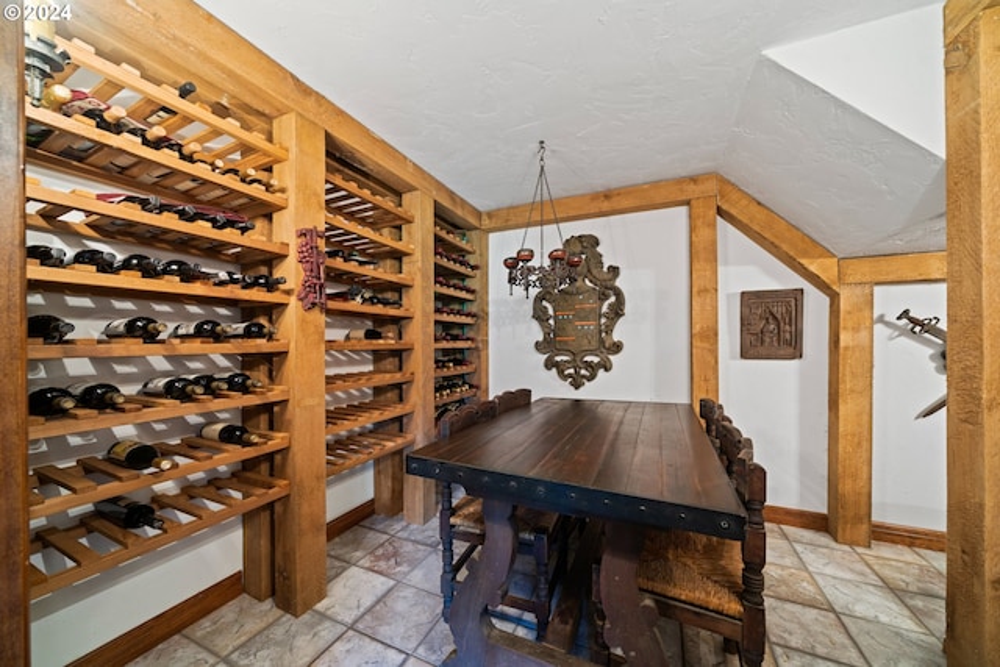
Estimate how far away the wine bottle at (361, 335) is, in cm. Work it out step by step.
Endpoints: (345, 335), (382, 334)
Physical size ≈ 25.9 cm
Size in the image = sqrt((382 - 345)^2 + (335 - 334)^2) = 37 px
Focal length ≈ 350 px
Depth = focal length * physical size / size in the image = 350 * 25.9 / 37 = 245.0 cm
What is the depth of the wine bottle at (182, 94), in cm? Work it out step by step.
Endpoints: (153, 124), (194, 83)
Physical size ≈ 22.6 cm
Size in the image = sqrt((194 - 153)^2 + (124 - 83)^2) = 58 px
Depth = focal length * physical size / size in the image = 350 * 22.6 / 58 = 136.4 cm
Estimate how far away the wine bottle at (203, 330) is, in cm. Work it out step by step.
Endpoints: (172, 328), (229, 330)
Physical size ≈ 23.9 cm
Size in the image = sqrt((229 - 172)^2 + (330 - 328)^2) = 57 px
Depth = focal length * physical size / size in the image = 350 * 23.9 / 57 = 146.8 cm
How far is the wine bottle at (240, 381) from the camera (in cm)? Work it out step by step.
Endpoints: (217, 378), (264, 386)
Physical size ≈ 21.4 cm
Size in the image = sqrt((264 - 217)^2 + (386 - 378)^2) = 48 px
Depth = focal length * physical size / size in the image = 350 * 21.4 / 48 = 156.0 cm
